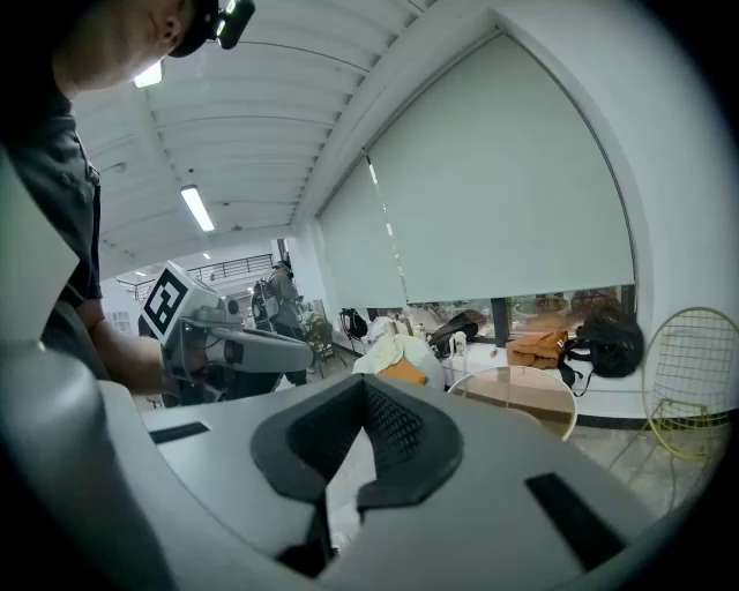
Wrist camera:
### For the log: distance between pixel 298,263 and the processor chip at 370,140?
I don't see a processor chip.

